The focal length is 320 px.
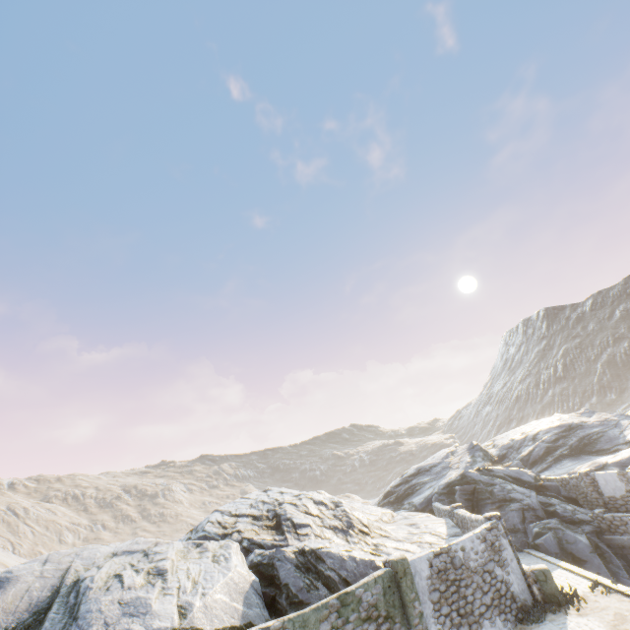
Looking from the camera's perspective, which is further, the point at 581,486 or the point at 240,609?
the point at 581,486

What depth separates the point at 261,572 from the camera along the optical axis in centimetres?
1289

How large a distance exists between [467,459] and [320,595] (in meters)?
22.1

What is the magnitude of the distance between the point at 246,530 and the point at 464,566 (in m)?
10.5

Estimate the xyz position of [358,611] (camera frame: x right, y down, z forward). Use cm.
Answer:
(131, 889, 944)

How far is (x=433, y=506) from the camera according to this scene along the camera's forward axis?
78.7ft

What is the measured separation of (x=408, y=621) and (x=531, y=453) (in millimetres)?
26341

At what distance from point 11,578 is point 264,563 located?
8700mm

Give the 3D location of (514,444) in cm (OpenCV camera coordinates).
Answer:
(2055, 1334, 3247)

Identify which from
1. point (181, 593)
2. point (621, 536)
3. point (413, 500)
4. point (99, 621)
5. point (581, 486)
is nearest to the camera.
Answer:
point (99, 621)

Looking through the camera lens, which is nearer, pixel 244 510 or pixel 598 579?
pixel 598 579

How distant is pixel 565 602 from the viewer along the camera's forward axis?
12062 millimetres

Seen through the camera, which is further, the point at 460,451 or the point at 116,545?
the point at 460,451

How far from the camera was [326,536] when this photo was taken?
1677 centimetres

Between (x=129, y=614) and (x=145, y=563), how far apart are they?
2789 mm

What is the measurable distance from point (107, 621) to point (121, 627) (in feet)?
1.61

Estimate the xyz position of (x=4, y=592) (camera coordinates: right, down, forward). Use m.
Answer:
(-10.08, 9.00, 10.23)

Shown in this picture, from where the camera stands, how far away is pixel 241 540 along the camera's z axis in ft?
50.8

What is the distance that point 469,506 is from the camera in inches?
876

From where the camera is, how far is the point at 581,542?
1762 centimetres

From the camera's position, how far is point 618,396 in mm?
78875

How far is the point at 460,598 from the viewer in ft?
36.3

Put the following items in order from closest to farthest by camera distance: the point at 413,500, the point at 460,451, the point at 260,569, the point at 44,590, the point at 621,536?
the point at 44,590
the point at 260,569
the point at 621,536
the point at 413,500
the point at 460,451
